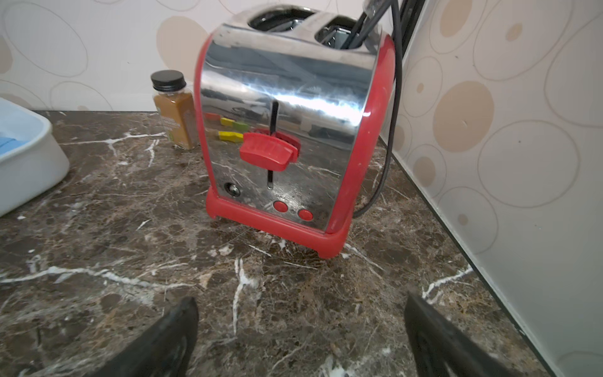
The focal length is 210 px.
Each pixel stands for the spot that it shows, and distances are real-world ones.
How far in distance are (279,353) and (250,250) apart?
0.334 feet

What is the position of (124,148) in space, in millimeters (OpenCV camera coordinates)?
(-293, -60, 350)

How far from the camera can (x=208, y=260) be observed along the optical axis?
0.787 ft

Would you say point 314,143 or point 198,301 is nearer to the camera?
point 314,143

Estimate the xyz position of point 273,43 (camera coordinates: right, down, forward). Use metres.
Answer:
(-0.021, -0.104, 0.164)

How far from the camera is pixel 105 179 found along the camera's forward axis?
0.991 feet

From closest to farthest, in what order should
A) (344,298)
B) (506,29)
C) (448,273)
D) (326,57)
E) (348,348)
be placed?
(326,57) < (348,348) < (344,298) < (448,273) < (506,29)

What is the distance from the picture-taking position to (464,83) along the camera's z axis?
1.112ft

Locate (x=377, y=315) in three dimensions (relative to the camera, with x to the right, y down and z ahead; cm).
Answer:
(8.1, 12.5, 22.0)

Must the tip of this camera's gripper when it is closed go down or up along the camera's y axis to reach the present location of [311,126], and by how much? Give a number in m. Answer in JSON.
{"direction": "up", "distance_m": 0.094}

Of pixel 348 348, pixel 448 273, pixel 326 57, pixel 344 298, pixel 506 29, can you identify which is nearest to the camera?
pixel 326 57

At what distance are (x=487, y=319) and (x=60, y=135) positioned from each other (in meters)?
0.653

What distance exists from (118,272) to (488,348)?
384 millimetres

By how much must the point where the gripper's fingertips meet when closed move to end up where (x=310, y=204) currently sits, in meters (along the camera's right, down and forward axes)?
(0.010, -0.034, 0.114)

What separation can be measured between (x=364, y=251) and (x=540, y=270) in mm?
214

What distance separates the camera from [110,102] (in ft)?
1.455

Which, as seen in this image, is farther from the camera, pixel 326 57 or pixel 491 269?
pixel 491 269

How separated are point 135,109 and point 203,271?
0.418 m

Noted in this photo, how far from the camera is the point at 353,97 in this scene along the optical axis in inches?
5.96

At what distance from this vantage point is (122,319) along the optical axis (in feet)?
0.638

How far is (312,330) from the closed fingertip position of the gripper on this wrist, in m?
0.136

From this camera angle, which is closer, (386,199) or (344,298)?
(344,298)

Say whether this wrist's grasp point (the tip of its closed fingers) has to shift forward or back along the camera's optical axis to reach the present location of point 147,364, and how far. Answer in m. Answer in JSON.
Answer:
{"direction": "back", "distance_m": 0.028}

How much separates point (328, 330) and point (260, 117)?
0.195 meters

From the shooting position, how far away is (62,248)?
0.230 metres

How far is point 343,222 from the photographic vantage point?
23.2cm

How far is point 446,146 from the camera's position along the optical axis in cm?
37.7
